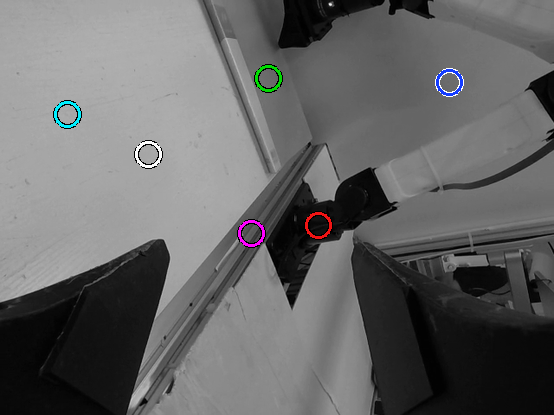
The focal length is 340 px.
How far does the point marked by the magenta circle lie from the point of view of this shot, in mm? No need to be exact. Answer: about 435 mm
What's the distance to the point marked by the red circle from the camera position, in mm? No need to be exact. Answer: about 500 mm
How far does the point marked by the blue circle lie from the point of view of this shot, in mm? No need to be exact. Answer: about 630 mm
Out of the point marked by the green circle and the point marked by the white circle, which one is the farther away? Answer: the point marked by the green circle
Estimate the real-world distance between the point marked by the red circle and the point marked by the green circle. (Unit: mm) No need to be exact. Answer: about 255 mm
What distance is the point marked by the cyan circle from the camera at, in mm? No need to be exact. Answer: about 241 mm
